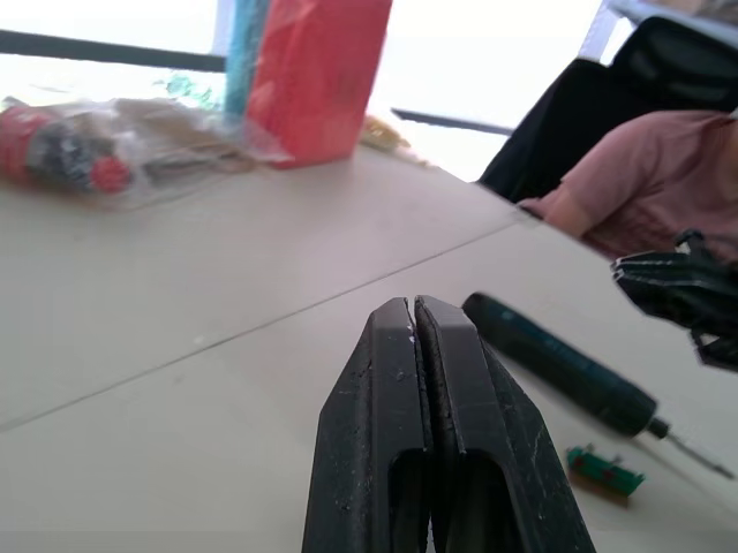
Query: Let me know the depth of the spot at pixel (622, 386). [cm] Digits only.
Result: 34.7
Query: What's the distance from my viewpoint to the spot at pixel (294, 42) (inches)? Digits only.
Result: 19.0
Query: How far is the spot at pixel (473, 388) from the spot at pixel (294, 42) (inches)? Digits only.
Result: 19.8
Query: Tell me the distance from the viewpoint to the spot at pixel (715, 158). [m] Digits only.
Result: 0.800
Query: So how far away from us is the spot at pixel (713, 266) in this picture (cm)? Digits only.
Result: 21.4
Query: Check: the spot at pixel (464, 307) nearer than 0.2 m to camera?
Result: No
